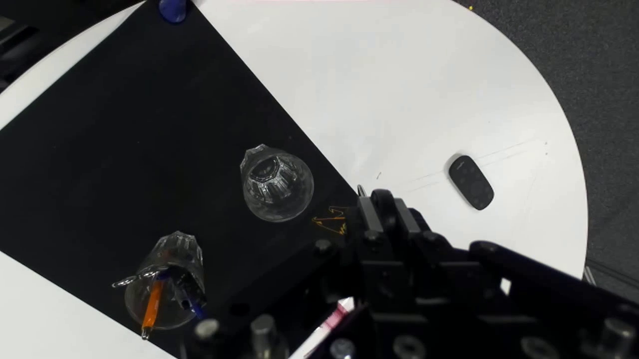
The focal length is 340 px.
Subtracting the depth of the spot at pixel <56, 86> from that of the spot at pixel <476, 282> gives -11.5 inches.
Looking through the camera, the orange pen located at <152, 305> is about 13.5 inches away.
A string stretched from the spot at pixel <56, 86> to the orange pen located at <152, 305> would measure 10.6 inches.
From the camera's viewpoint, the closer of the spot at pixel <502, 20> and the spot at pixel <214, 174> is the spot at pixel <214, 174>.
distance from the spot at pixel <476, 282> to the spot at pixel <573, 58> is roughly 73.2 inches
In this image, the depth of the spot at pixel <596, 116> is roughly 63.4 inches.
